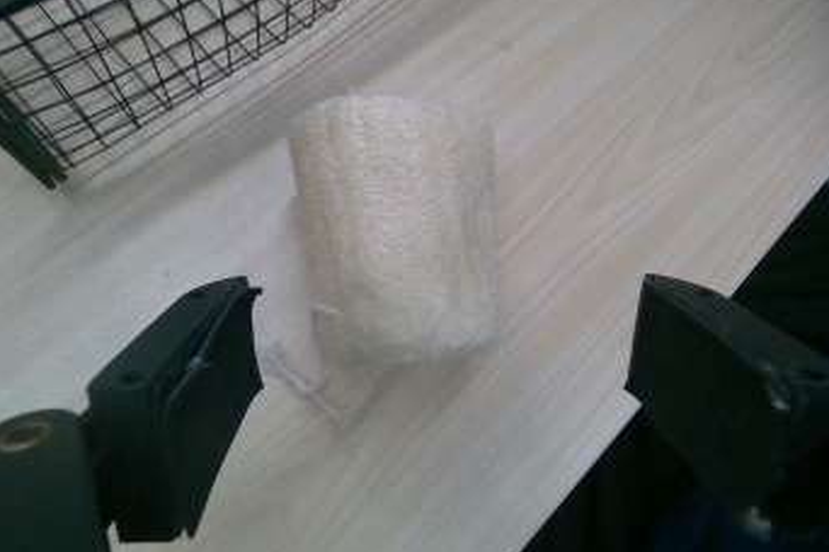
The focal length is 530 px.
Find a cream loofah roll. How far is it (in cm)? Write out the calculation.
Position in the image: (391, 153)
Edge pixels: (387, 96), (407, 362)
Size in pixels = sqrt((407 - 387)**2 + (362 - 96)**2) = 267 px
Real size ~ 7.3 cm
Depth = focal length * real size / size in pixels = 530 * 7.3 / 267 = 14.5 cm
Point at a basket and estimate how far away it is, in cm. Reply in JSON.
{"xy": [61, 61], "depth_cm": 18.8}
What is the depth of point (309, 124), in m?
0.150
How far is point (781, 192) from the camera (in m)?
0.247
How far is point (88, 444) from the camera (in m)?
0.063
